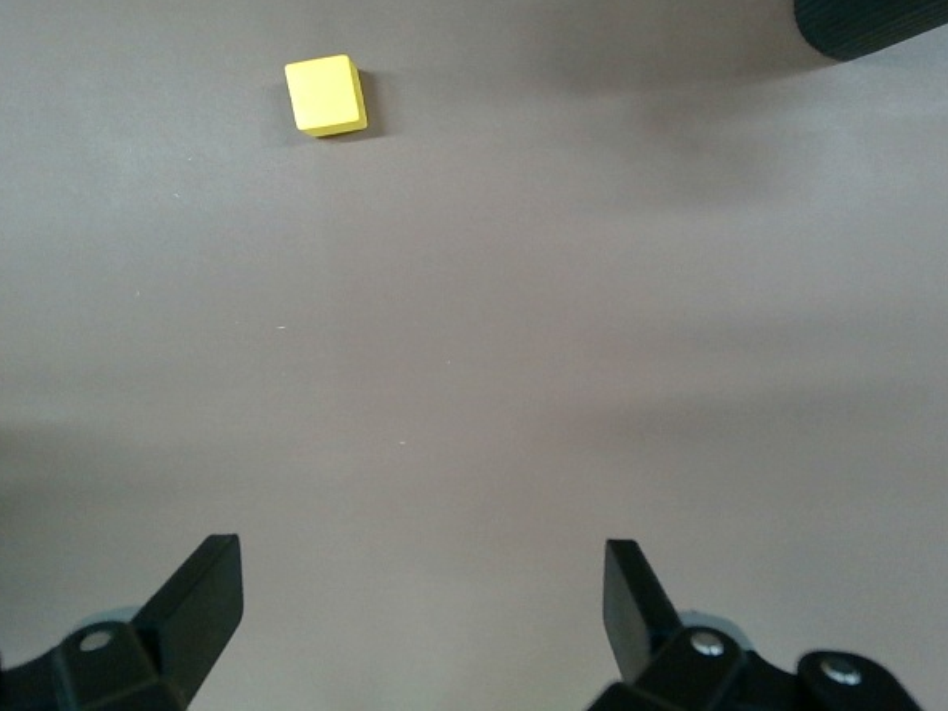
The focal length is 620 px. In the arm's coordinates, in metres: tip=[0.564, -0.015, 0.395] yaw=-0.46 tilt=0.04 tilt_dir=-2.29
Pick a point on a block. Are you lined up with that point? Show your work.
Block: at (325, 98)
Spot straight below the gripper: (458, 325)
Gap right in the picture ≈ -0.097 m
Gap up in the picture ≈ 0.186 m
Picture right, in the arm's axes = (cos(yaw), sin(yaw)) = (cos(-0.46), sin(-0.46)) = (0.896, -0.444)
Picture up, in the arm's axes = (-sin(yaw), cos(yaw)) = (0.444, 0.896)
Move = gap right * picture right + gap up * picture up = -0.097 * (0.896, -0.444) + 0.186 * (0.444, 0.896) = (-0.004, 0.210) m
Target = tip + move = (0.564, -0.015) + (-0.004, 0.210) = (0.560, 0.195) m
Length of the move = sqrt((-0.004)^2 + 0.210^2) = 0.210 m
Lined up (within 0.02 m)? 0.210 >= 0.02, so no
